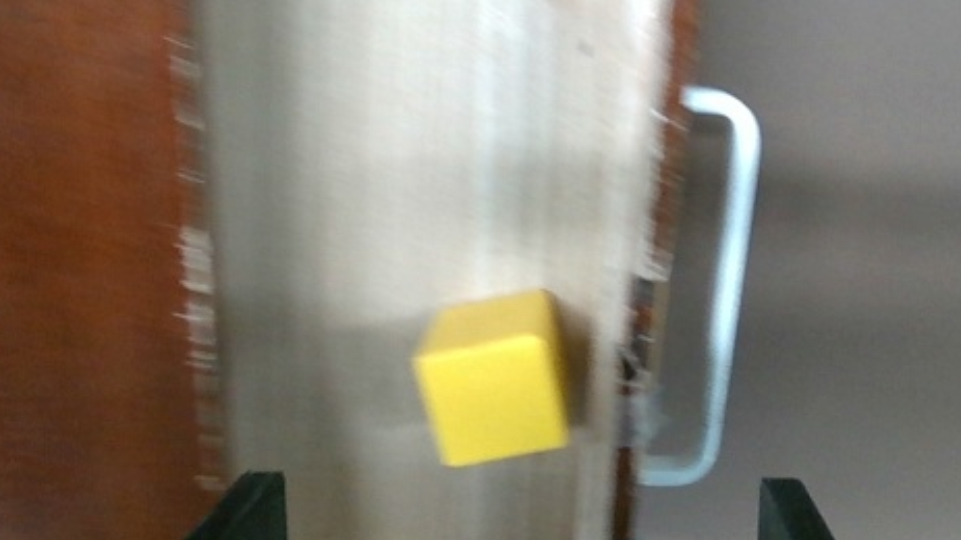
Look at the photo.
**How far ahead of the fingertips, along the gripper's axis, is the small bright yellow cube at (499, 376)?**
0.143m

**I'm aiming for the small bright yellow cube at (499, 376): left or right from here?**
Left

